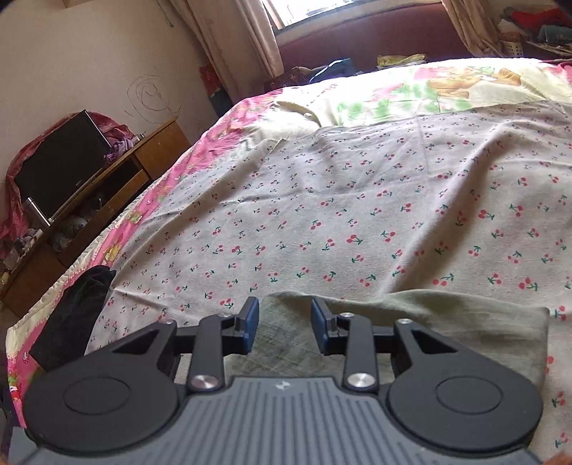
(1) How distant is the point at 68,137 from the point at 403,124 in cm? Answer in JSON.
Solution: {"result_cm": 173.0}
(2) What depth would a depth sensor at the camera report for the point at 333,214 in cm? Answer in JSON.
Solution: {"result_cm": 32.5}
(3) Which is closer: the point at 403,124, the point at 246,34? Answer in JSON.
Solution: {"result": "point at 403,124"}
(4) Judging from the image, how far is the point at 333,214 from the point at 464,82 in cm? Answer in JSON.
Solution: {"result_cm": 50.8}
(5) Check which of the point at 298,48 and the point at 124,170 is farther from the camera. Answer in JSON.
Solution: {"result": "point at 298,48"}
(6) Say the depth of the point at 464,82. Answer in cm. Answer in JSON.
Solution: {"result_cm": 43.1}
